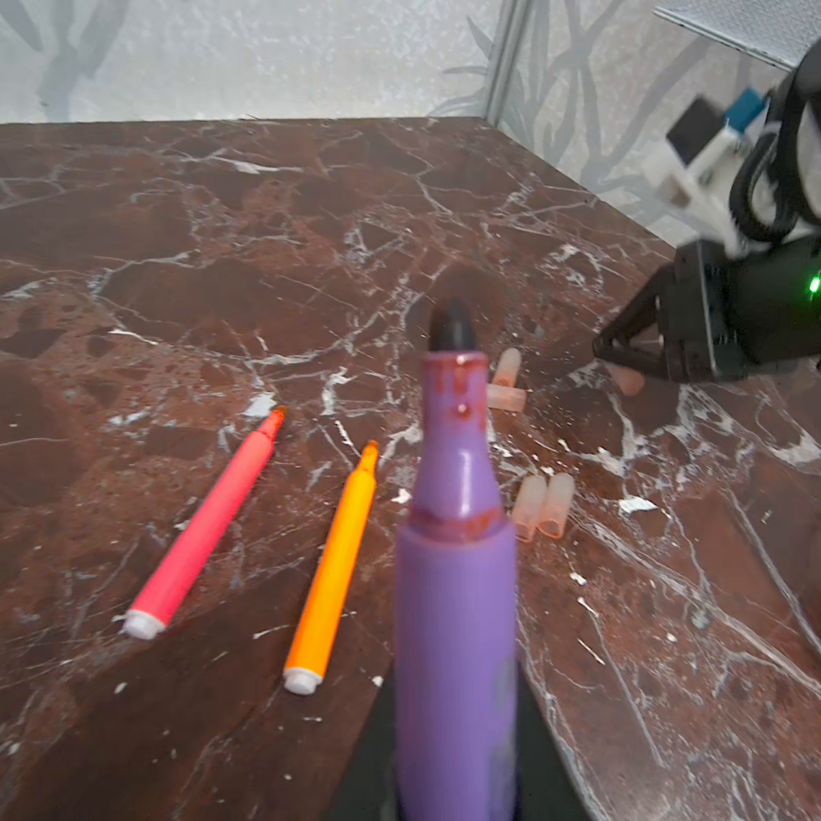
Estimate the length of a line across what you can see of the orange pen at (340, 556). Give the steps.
Real span ≈ 12.1 cm
Opposite edges: (297, 694), (376, 443)
Span in pixels = √((376 - 297)² + (694 - 443)²) = 263 px
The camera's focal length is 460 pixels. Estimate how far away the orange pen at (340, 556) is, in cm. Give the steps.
Depth = focal length · real span / span in pixels = 460 · 12.1 / 263 = 21.2 cm
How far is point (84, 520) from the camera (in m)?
0.209
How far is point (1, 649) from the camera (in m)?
0.172
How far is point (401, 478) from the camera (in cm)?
26.8
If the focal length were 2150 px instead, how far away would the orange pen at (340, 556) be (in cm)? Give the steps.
Depth = focal length · real span / span in pixels = 2150 · 12.1 / 263 = 98.9 cm
